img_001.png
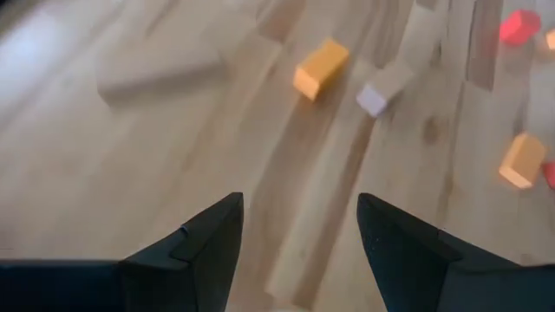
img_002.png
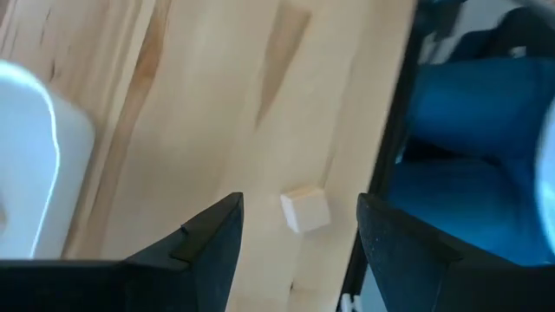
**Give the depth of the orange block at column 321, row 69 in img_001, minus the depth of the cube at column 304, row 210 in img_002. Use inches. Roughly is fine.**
2

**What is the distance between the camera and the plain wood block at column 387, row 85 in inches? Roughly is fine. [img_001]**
12

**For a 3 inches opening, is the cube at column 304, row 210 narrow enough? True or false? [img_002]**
true

